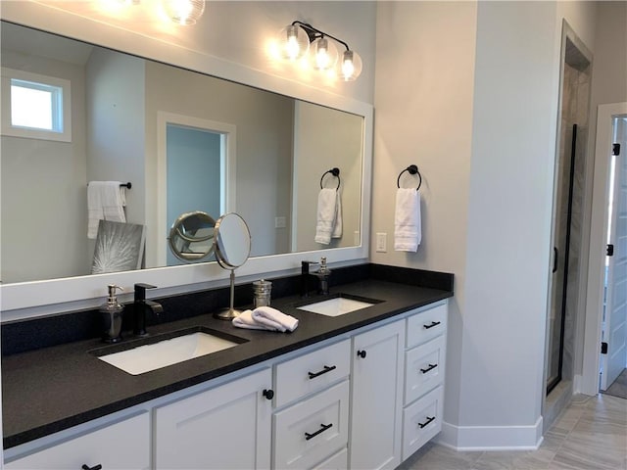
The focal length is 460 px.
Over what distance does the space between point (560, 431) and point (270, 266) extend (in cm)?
207

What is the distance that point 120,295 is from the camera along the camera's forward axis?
5.48ft

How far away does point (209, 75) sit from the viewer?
76.0 inches

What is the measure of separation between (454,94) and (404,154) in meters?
0.42

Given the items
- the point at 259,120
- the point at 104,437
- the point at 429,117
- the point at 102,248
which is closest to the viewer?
the point at 104,437

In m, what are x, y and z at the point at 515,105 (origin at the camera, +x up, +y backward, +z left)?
(0.69, -2.46, -1.07)

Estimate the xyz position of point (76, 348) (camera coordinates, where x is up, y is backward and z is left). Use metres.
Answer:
(-0.36, -1.48, 0.76)

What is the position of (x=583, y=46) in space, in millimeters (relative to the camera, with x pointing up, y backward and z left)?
(1194, -2939, -1709)

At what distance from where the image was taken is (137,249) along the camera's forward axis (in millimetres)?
1742

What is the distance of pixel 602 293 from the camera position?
3.24 metres

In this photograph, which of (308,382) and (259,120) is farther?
(259,120)

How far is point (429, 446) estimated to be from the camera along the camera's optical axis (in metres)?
2.60

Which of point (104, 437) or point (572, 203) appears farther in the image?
point (572, 203)

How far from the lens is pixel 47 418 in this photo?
100cm

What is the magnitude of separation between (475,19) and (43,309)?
2358 mm

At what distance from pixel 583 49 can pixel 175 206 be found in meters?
2.72

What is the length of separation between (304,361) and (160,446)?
1.88 feet

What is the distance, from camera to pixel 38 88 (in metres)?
1.47

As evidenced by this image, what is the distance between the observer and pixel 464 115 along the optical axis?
2.45 meters

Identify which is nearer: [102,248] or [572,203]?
[102,248]

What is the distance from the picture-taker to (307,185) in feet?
8.24

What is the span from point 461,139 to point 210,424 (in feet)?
6.19

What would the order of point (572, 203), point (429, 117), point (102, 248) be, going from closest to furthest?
point (102, 248) < point (429, 117) < point (572, 203)
